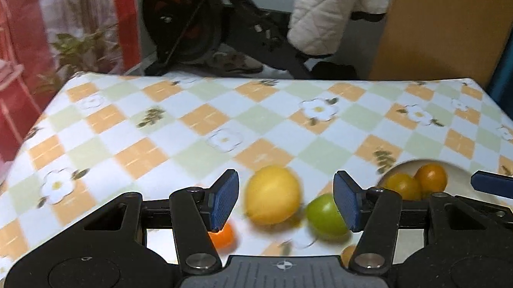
Planning a pinch grasp on the lemon at (273, 193): how wide is it?
a) 5.5 cm
b) 1.8 cm
c) 9.7 cm
d) 3.1 cm
a

Tell me the distance from the camera to the lemon at (273, 193).
a) 73.5 cm
b) 25.8 cm
c) 43.5 cm
d) 15.2 cm
b

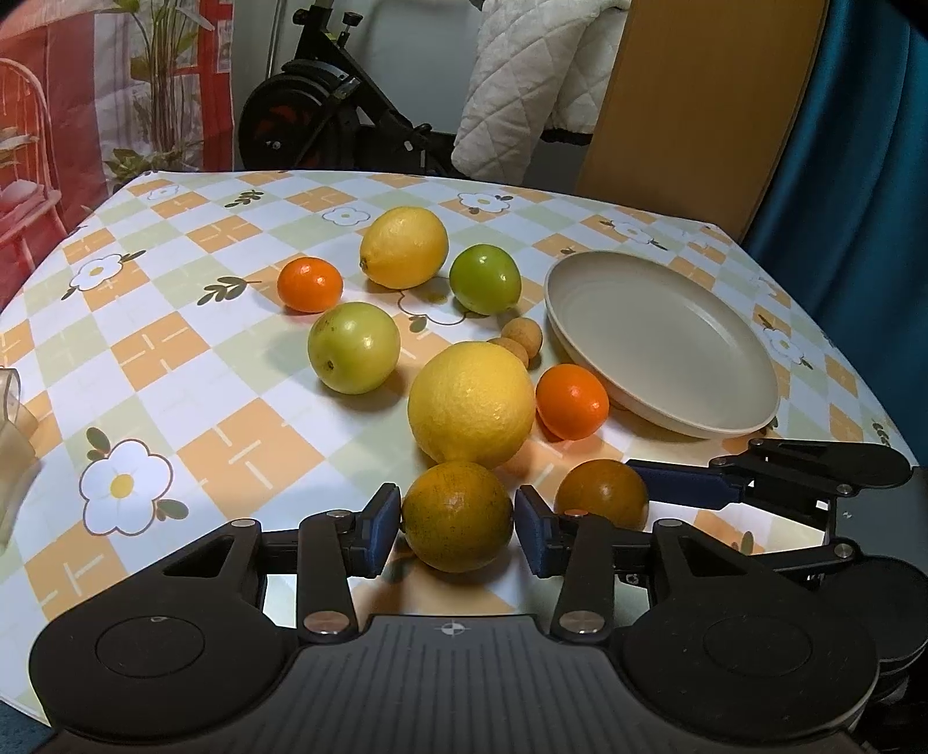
Planning a pinch grasp on the smooth round green fruit at (355, 339): how wide is it?
a) 6.9 cm
b) 4.6 cm
c) 10.4 cm
d) 15.8 cm
b

Tell me the distance from the camera to the smooth round green fruit at (355, 339).
a) 32.2 cm
b) 20.1 cm
b

